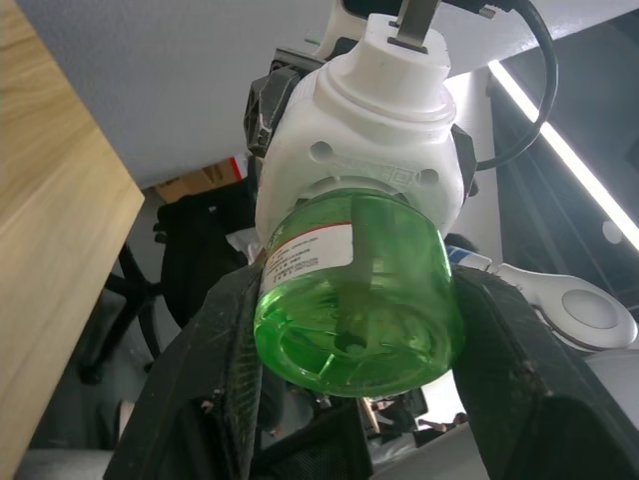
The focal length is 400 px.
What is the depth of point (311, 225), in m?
0.082
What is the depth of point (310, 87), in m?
0.101
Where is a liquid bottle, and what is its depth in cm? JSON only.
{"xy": [353, 301], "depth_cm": 7.2}
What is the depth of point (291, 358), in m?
0.082
